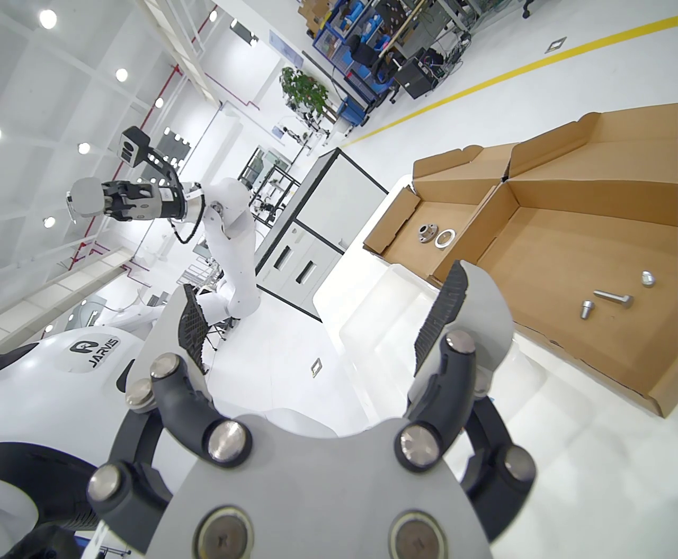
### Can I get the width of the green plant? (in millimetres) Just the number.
569

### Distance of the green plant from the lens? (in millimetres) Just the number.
4896

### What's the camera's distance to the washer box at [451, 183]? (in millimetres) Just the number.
578

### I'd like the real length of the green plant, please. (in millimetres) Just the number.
987

